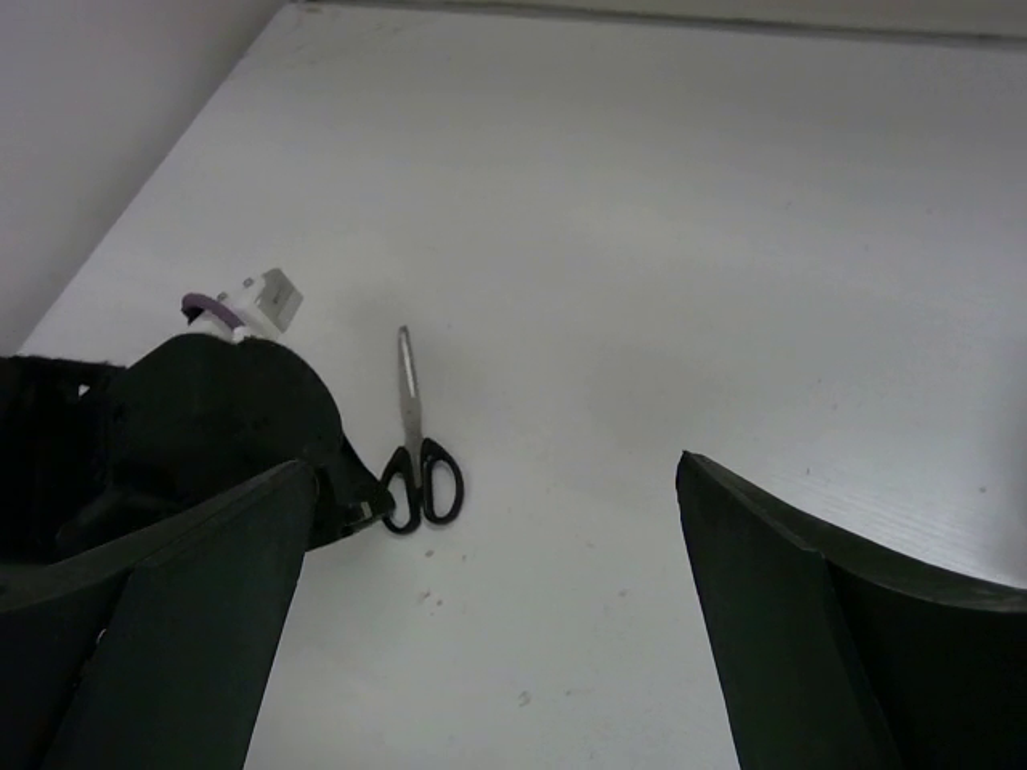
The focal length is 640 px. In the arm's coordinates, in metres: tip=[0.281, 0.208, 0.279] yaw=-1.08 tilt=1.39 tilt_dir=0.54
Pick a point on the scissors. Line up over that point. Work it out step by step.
Scissors: at (419, 456)
Spot straight below the gripper: (641, 630)
Error right in the image ≈ -0.142 m
Error up in the image ≈ 0.124 m
Image right, in the arm's axes = (cos(yaw), sin(yaw)) = (cos(-1.08), sin(-1.08)) = (0.471, -0.882)
Image up, in the arm's axes = (-sin(yaw), cos(yaw)) = (0.882, 0.471)
Move = error right × image right + error up × image up = -0.142 × (0.471, -0.882) + 0.124 × (0.882, 0.471) = (0.042, 0.184) m
Target = tip + move = (0.281, 0.208) + (0.042, 0.184) = (0.323, 0.392) m
Length of the move = √(0.042² + 0.184²) = 0.189 m
Lined up to begin with (within 0.02 m)? 0.189 ≥ 0.02, so no
